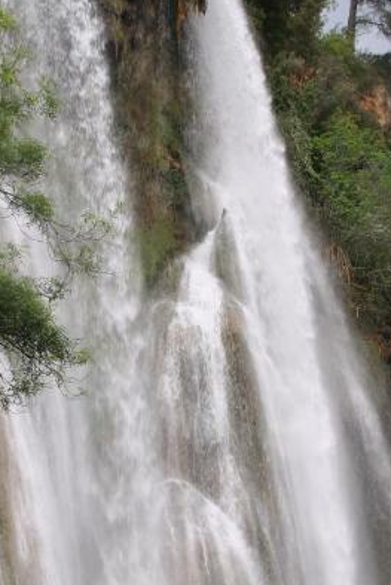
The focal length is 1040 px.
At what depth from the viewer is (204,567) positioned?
14.9 meters

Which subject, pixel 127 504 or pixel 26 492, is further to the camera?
pixel 127 504

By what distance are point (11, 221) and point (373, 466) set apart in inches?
325

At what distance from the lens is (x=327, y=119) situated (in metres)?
26.9

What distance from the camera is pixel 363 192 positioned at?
23450mm

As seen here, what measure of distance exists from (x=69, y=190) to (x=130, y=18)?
5.14 m

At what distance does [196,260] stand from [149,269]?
118 centimetres

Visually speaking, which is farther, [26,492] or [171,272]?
[171,272]

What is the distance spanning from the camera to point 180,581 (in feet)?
48.2

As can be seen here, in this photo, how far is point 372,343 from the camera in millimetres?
22151

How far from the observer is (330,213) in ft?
77.5

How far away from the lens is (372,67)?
103 feet

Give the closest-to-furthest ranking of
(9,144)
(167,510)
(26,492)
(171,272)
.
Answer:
(9,144)
(26,492)
(167,510)
(171,272)

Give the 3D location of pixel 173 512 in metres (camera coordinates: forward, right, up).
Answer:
(15.65, -0.34, -3.37)

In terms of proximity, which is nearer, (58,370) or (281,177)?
(58,370)

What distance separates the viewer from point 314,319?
69.1 feet

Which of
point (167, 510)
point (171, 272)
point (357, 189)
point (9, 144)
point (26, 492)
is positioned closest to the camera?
point (9, 144)

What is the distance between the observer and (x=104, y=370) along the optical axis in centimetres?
1731

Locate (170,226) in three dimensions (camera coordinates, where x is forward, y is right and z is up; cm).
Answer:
(2109, -51, 131)

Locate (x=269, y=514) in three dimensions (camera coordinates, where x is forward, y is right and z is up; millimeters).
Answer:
(16657, 1211, -3609)

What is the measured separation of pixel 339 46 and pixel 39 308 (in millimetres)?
23378

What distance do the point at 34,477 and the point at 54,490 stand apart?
2.46 ft

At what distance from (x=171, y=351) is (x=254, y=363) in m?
1.67
